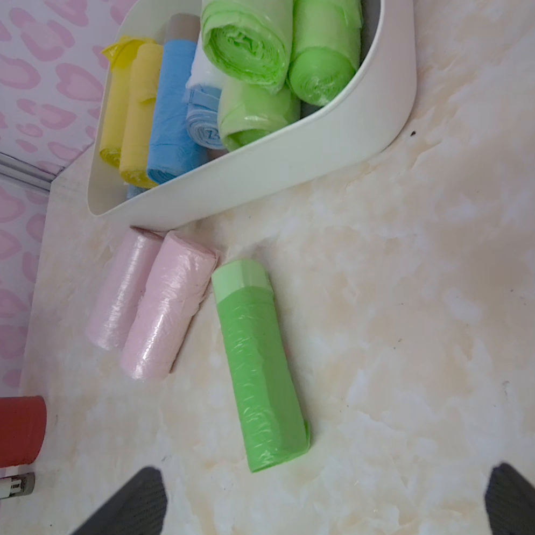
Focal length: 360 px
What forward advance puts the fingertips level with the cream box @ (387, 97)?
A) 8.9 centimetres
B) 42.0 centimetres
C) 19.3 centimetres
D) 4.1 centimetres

C

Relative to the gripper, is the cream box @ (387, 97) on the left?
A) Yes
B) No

B

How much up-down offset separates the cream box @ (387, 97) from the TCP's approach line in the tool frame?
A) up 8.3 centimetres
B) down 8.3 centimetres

A

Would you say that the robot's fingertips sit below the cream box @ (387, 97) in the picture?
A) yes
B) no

A

